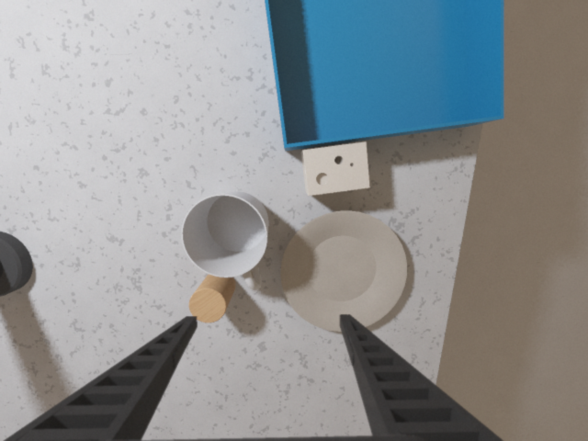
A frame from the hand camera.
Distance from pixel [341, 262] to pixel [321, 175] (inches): 5.3 inches
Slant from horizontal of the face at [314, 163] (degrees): 0 degrees
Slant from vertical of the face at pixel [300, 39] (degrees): 90 degrees
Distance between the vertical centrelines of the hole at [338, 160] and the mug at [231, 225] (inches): 6.0 inches
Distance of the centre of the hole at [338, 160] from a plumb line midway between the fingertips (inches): 4.3 inches
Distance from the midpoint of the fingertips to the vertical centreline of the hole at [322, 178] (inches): 3.2 inches
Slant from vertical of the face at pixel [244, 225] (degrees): 90 degrees
